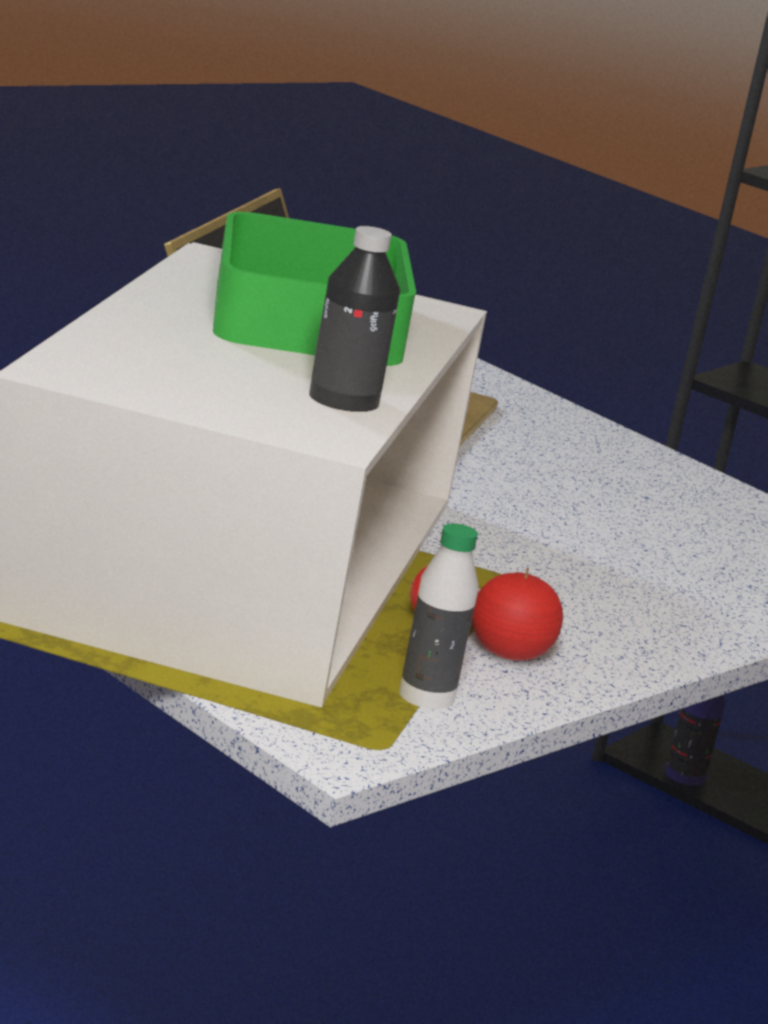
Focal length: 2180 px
What is the depth value of the bin at (290, 301)?
a. 3.78 m
b. 1.97 m
Answer:
b.
Does the spot at (76, 959) fall at a range of less than 1 m from the camera?
a. Yes
b. No
Answer:
b.
Find the depth of the bottle at (442, 621).
a. 2.65 m
b. 3.85 m
c. 1.82 m
Answer:
c.
Tell me which of the spot at (98, 508) and the spot at (412, 490) is more distant from the lens.
a. the spot at (98, 508)
b. the spot at (412, 490)
Answer:
b.
Tell me the distance from the camera to the spot at (420, 413).
a. 8.85 m
b. 4.47 m
c. 2.26 m
d. 1.14 m
Answer:
c.
Please determine how far apart the bottle at (442, 621) and the bin at (290, 301) are.
a. 0.34 m
b. 0.64 m
c. 1.20 m
d. 2.24 m
Answer:
a.
As seen in the photo, which lies farther from the camera: the spot at (252, 591) or the spot at (155, 935)?
a. the spot at (155, 935)
b. the spot at (252, 591)
Answer:
a.
